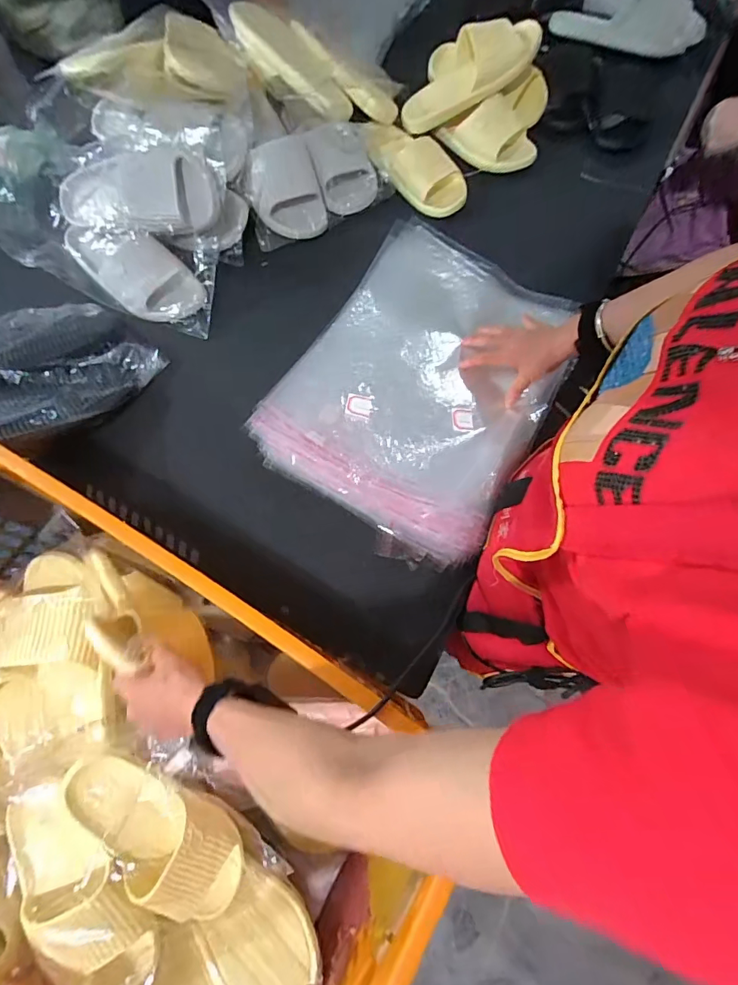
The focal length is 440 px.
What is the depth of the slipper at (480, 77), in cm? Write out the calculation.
Edges: (400, 112), (541, 30)
True span across the view ≈ 27.9 cm
Apparent span = sqrt((541 - 400)^2 + (112 - 30)^2) = 163 px
Distance from the camera = focal length * true span / apparent span = 440 * 27.9 / 163 = 75.3 cm
